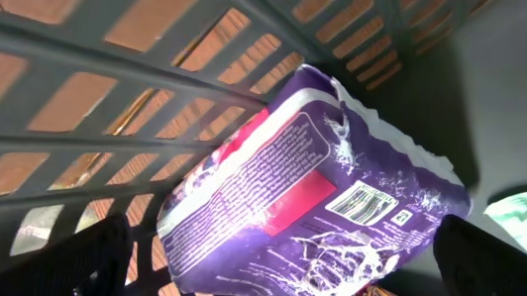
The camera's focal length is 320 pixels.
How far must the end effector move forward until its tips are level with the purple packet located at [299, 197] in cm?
~3.7 centimetres
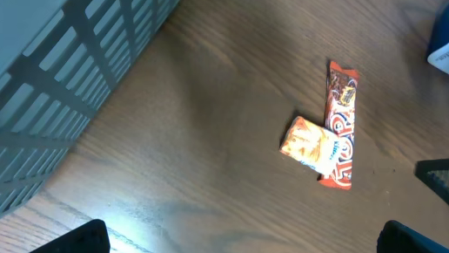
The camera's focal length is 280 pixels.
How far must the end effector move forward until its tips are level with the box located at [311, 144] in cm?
~26.0 centimetres
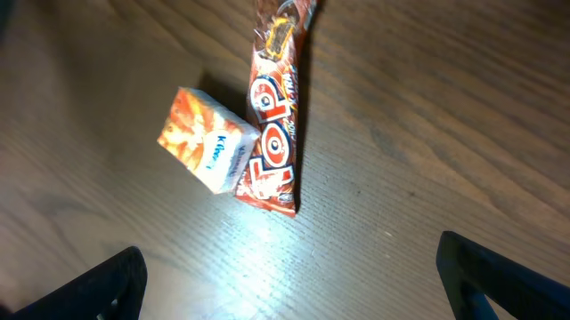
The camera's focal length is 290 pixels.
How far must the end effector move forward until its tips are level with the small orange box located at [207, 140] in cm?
~12.1 centimetres
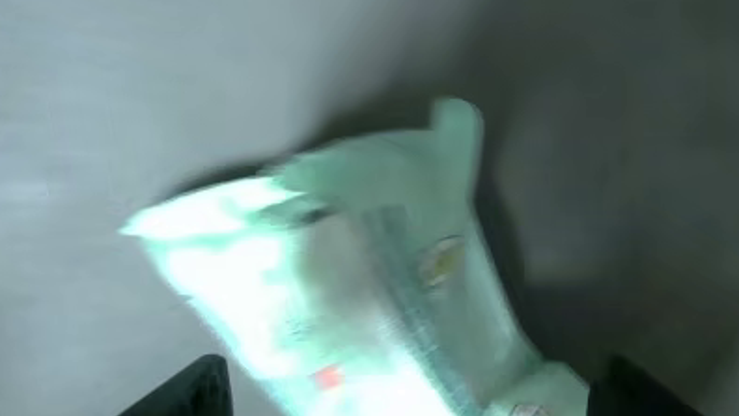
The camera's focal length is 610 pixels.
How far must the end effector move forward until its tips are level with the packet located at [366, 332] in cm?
~2.7 centimetres
